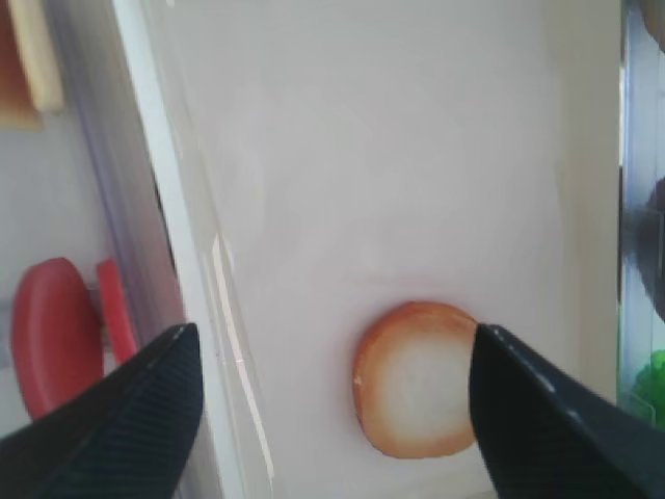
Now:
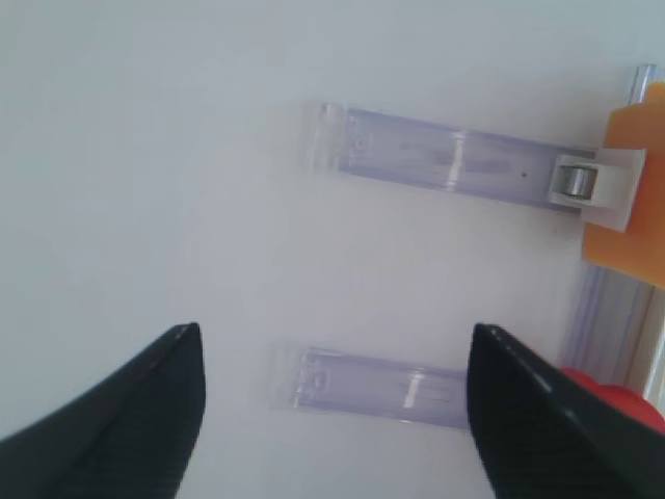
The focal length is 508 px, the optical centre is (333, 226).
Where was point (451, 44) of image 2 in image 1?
out of view
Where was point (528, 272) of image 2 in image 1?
[24, 166]
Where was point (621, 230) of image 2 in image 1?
out of view
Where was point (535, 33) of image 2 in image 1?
out of view
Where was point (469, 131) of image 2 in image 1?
out of view
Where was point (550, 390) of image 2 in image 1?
on the gripper
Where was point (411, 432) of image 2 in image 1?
out of view
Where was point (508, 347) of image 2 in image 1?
on the gripper
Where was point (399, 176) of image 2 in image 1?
out of view
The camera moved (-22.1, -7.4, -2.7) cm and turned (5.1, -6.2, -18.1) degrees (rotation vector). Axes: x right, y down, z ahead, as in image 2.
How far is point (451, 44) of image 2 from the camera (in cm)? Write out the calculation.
Same point in image 1: out of view, so can't triangulate
Depth by eye ≈ 27.1 cm
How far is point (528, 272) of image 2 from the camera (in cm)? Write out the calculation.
Same point in image 1: (24, 166)
Lens distortion: small
With the camera's turn undone = (24, 166) rotated by (-5.1, 6.2, 18.1) degrees = (122, 134)
Disparity in x = 122 - 528 = -406 px
Pixels from centre = 122 - 333 = -211 px
Depth = (focal length × move right - pixels from centre × move ahead) / disparity = (508 × (-22.1) - (-211) × (-2.7)) / (-406) = (-11226.8 - 569.7) / (-406) = -11796.5 / (-406) = 29.1 cm
